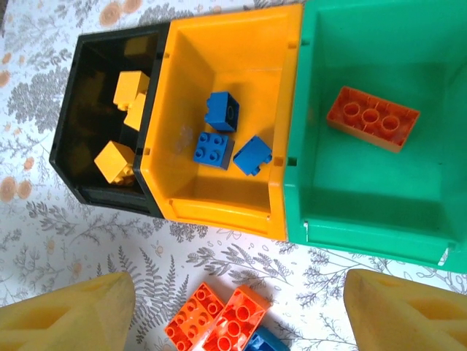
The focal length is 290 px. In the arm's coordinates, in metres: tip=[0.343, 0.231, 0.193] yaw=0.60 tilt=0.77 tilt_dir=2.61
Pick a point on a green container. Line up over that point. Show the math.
Green container: at (360, 197)
Spot straight below the gripper: (314, 257)
Error right in the image ≈ 0.043 m
Error up in the image ≈ 0.049 m
Image right, in the arm's axes = (cos(yaw), sin(yaw)) = (cos(0.60), sin(0.60)) = (0.825, 0.565)
Image up, in the arm's axes = (-sin(yaw), cos(yaw)) = (-0.565, 0.825)
Move = error right · image right + error up · image up = 0.043 · (0.825, 0.565) + 0.049 · (-0.565, 0.825) = (0.008, 0.065) m
Target = tip + move = (0.343, 0.231) + (0.008, 0.065) = (0.351, 0.296) m
Distance to move = √(0.008² + 0.065²) = 0.065 m
Lined up already (within 0.02 m)? 0.065 ≥ 0.02, so no
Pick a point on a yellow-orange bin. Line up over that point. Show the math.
Yellow-orange bin: at (241, 54)
Spot straight below the gripper: (314, 257)
Error right in the image ≈ -0.046 m
Error up in the image ≈ 0.190 m
Image right, in the arm's axes = (cos(yaw), sin(yaw)) = (cos(0.60), sin(0.60)) = (0.825, 0.565)
Image up, in the arm's axes = (-sin(yaw), cos(yaw)) = (-0.565, 0.825)
Move = error right · image right + error up · image up = -0.046 · (0.825, 0.565) + 0.190 · (-0.565, 0.825) = (-0.145, 0.131) m
Target = tip + move = (0.343, 0.231) + (-0.145, 0.131) = (0.198, 0.362) m
Distance to move = √((-0.145)² + 0.131²) = 0.195 m
Lined up already (within 0.02 m)? 0.195 ≥ 0.02, so no
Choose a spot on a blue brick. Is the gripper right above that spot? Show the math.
Blue brick: at (221, 117)
Spot straight below the gripper: (314, 257)
Error right in the image ≈ -0.070 m
Error up in the image ≈ 0.130 m
Image right, in the arm's axes = (cos(yaw), sin(yaw)) = (cos(0.60), sin(0.60)) = (0.825, 0.565)
Image up, in the arm's axes = (-sin(yaw), cos(yaw)) = (-0.565, 0.825)
Move = error right · image right + error up · image up = -0.070 · (0.825, 0.565) + 0.130 · (-0.565, 0.825) = (-0.131, 0.068) m
Target = tip + move = (0.343, 0.231) + (-0.131, 0.068) = (0.212, 0.299) m
Distance to move = √((-0.131)² + 0.068²) = 0.148 m
Lined up (within 0.02 m)? 0.148 ≥ 0.02, so no
